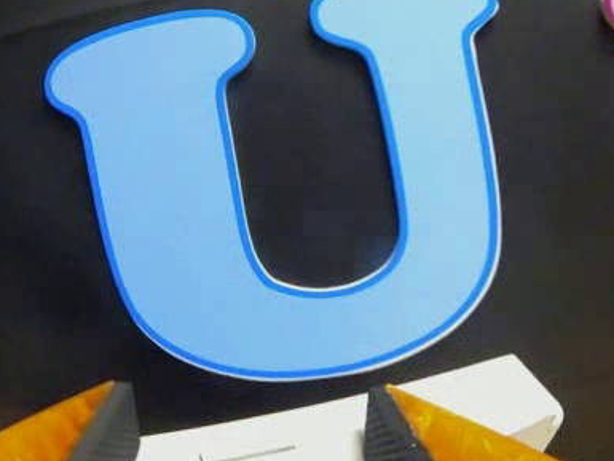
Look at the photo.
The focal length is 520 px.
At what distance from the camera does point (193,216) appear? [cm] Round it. Point (193,216) sits about 34 cm away.
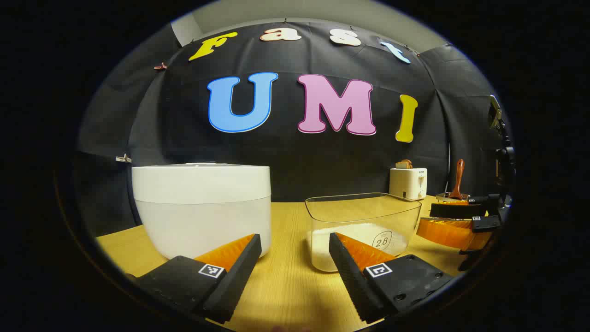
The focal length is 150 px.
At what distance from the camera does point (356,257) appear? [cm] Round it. Point (356,257) sits about 8 cm away.
